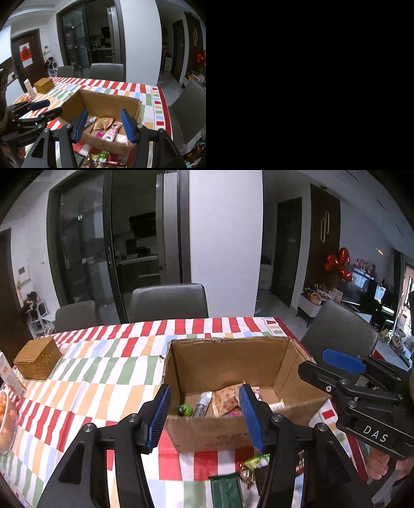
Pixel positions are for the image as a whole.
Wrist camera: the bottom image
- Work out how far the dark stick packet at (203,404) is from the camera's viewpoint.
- It's about 30.8 centimeters away.
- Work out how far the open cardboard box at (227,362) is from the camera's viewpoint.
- It's about 30.5 centimeters away.
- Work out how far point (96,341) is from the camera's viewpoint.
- It's about 53.4 centimeters away.
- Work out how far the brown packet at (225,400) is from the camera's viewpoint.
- It's about 30.5 centimeters away.
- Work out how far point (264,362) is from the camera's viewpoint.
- It's about 31.0 centimeters away.
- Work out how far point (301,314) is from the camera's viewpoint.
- It's about 227.8 centimeters away.
